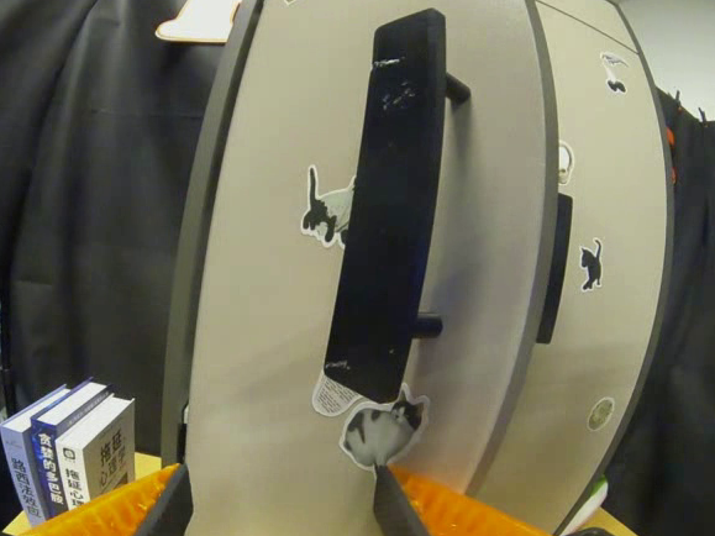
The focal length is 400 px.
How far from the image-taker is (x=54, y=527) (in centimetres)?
5.8

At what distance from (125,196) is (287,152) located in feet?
1.66

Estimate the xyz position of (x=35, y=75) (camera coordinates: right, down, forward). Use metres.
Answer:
(-0.511, -0.396, 0.423)

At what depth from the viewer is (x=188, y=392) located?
0.29 metres

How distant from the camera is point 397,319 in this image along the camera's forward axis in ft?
0.37

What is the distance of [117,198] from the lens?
1.889 ft

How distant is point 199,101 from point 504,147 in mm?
634

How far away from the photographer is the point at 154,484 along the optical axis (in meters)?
0.10

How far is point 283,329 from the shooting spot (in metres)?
0.20

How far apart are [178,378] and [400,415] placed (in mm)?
221

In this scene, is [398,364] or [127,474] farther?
[127,474]

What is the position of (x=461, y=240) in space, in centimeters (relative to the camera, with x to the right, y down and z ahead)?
(3.5, -1.1, 12.9)

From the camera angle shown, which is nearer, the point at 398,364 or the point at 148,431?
the point at 398,364

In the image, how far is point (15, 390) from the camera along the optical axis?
48.2cm

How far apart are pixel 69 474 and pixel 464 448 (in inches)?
16.55

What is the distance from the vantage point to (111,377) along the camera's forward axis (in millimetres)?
588

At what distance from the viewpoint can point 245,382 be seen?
224 mm

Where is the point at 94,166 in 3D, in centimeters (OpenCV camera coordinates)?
(-44.3, -21.6, 55.6)

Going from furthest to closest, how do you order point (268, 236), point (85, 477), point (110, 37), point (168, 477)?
1. point (110, 37)
2. point (85, 477)
3. point (268, 236)
4. point (168, 477)

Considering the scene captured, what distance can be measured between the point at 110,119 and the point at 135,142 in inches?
3.08

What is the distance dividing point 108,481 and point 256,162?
46.0 cm

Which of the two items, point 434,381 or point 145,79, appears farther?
point 145,79

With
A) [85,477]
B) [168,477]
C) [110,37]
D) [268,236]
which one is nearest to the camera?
[168,477]
